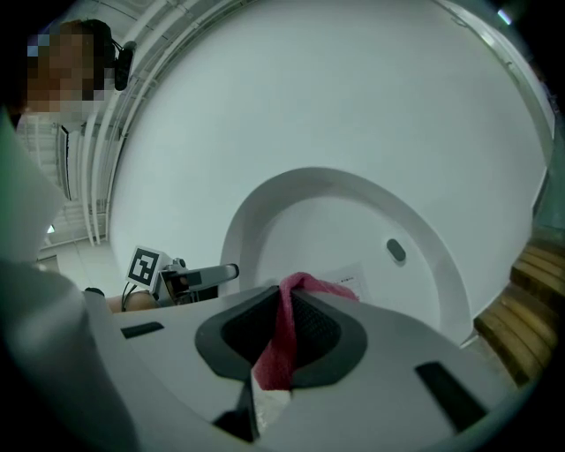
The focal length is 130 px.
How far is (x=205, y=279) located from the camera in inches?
6.78

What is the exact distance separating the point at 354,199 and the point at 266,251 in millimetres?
193

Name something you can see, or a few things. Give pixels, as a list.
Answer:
- pink cloth (284, 340)

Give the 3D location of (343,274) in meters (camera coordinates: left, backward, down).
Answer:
(-0.107, -0.212, 0.089)

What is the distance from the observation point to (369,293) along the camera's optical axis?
7.58 inches

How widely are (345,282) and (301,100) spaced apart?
1.483ft

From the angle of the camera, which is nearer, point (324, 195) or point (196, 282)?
point (196, 282)

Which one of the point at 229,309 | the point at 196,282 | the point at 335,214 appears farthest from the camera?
the point at 335,214

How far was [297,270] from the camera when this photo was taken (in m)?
0.241

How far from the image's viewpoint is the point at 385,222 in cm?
19.1

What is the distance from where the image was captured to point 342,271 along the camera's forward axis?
0.700ft

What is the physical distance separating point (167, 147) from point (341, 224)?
2.812 ft

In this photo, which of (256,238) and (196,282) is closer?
(196,282)

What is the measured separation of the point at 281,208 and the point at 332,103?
0.996ft

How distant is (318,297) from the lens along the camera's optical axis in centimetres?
8.5

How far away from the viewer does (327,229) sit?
0.227 meters

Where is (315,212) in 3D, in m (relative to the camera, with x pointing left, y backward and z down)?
(-0.060, -0.237, -0.020)

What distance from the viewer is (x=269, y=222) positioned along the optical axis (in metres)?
0.267
